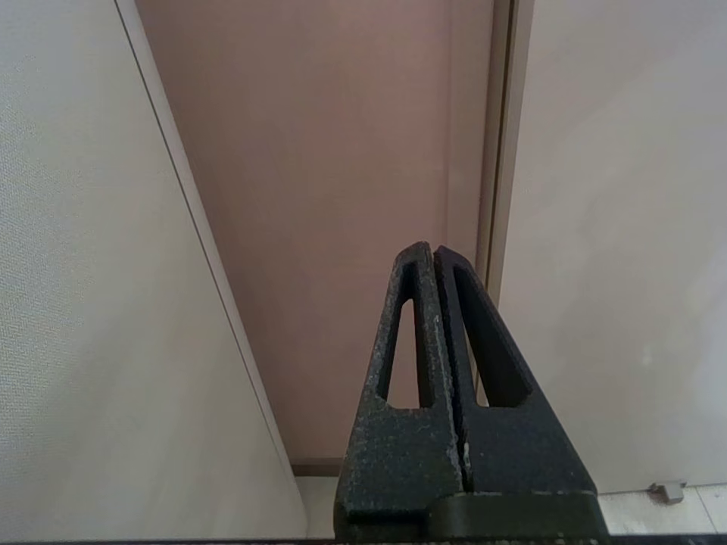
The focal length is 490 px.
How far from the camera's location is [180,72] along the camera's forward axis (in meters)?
0.574

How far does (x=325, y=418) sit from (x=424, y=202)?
47.4 cm

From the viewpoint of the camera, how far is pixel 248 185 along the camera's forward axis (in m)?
0.646

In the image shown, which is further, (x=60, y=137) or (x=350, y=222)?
(x=350, y=222)

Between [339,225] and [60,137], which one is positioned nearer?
[60,137]

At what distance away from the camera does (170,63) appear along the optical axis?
22.38 inches

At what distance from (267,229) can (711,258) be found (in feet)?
1.780

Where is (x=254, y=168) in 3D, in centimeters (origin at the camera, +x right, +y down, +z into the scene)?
(-13.7, -13.1, 63.1)

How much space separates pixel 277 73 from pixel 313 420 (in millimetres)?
611

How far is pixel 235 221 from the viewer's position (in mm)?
679

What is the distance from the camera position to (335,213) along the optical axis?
660 mm

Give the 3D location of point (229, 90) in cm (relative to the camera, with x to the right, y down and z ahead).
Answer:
(-15.4, -21.0, 57.9)

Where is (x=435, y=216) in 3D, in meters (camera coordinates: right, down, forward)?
(0.096, -0.073, 0.653)

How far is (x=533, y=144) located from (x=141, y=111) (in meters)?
0.379

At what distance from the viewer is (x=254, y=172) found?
63.4cm

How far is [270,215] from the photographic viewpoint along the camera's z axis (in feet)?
2.190

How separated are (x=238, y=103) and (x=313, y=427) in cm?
59.9

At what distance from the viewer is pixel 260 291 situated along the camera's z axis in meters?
0.746

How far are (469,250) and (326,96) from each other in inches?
10.67

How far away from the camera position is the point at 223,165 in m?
0.634
